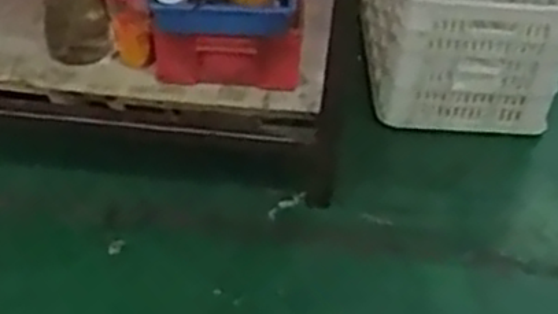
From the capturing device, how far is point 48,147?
62.18 inches

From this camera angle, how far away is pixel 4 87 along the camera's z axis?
1.50 m

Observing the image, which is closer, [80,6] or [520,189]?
[80,6]

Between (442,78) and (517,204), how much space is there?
0.28 metres

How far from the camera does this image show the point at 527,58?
1.65 m

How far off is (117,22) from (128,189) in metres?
0.29

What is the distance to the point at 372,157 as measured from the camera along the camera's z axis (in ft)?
5.53

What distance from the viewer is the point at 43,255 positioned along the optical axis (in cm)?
145.8

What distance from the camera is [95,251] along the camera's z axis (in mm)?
1468

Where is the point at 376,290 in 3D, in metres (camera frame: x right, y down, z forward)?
(0.153, 0.210, 1.416)

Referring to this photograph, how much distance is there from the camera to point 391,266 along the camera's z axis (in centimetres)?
143.6

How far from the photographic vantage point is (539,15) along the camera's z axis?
5.318ft

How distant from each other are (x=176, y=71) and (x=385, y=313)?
523 millimetres

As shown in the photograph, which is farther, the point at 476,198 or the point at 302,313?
the point at 476,198

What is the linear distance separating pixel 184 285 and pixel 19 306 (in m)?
0.26

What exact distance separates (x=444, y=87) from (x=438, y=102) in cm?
3.2

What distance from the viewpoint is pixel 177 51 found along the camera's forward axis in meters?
1.45

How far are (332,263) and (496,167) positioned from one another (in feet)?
1.47

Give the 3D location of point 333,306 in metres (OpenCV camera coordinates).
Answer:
(0.086, 0.236, 1.418)

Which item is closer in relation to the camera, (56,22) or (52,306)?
(52,306)

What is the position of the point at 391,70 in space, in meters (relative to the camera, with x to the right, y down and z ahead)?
(0.211, -0.162, 1.680)
